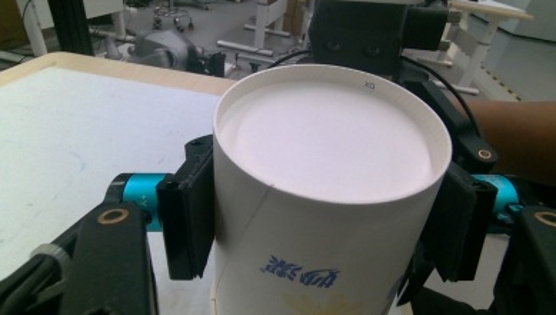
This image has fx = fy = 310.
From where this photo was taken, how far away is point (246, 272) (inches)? 3.3 inches.
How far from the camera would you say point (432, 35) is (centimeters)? I'd estimate 13.4 centimeters.
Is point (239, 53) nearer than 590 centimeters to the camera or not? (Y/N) Y
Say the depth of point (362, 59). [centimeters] Around 14.0 centimeters.
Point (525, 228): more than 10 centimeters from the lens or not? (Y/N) N
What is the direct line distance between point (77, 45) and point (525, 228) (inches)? Looks like 56.7 inches.
